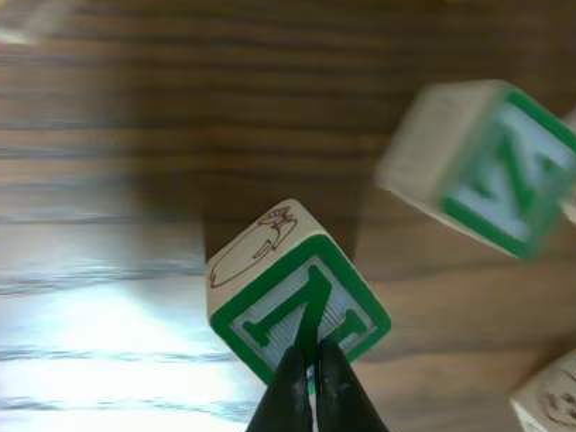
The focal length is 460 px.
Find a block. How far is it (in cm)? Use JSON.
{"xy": [484, 161], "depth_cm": 9.5}
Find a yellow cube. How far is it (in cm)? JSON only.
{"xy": [7, 0], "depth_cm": 7.7}
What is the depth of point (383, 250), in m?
0.130
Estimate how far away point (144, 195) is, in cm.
11.2
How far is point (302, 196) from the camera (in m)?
0.121
